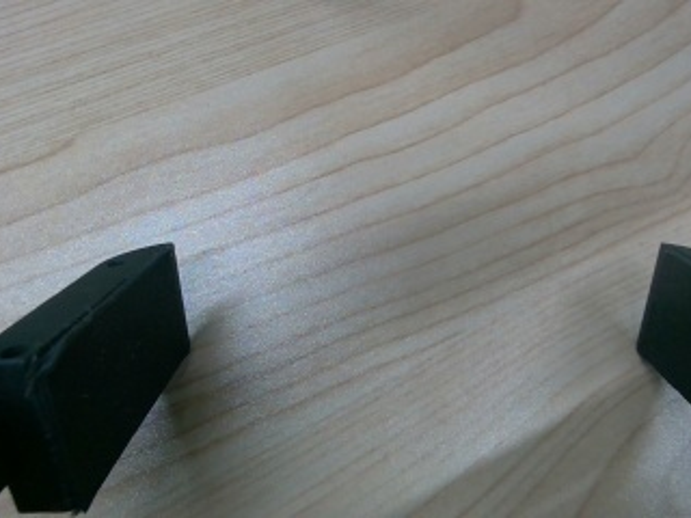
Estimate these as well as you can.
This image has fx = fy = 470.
### Estimate, in the real 3D scene, the distance from the point at (253,337) to the point at (283,221). I need it in cm. Reply in plain English.
They're about 3.1 cm apart.

### Give the range difference of the point at (283,221) relative to the point at (85,363). I need it in cm. Reply in plain English.
My estimate is 5.7 cm.

### From the point at (85,363), how far is the point at (324,96) in cm? Reply in plain English.
That's roughly 10.2 cm.

### Which is closer to where the photo was taken from, the point at (599,113) or the point at (283,402)? Reply in plain English.
The point at (283,402) is in front.

### Looking at this photo, is the point at (324,96) or the point at (253,337) farther from where the picture was taken? Reply in plain English.
The point at (324,96).

### Is it more than 30 cm from the camera to the point at (309,305)?
No.

### how far between the point at (309,305) and the point at (283,402)
I need it in cm. Reply in plain English.
approx 2.3 cm

